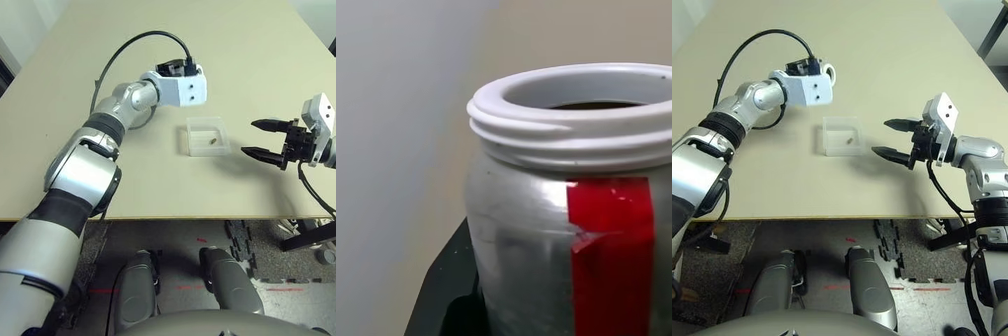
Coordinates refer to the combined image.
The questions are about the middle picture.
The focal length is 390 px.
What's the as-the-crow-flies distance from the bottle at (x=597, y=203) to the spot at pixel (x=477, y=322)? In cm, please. 4.1 centimetres
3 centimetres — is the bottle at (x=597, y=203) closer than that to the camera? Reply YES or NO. NO
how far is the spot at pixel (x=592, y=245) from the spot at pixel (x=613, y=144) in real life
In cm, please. 1.7 centimetres
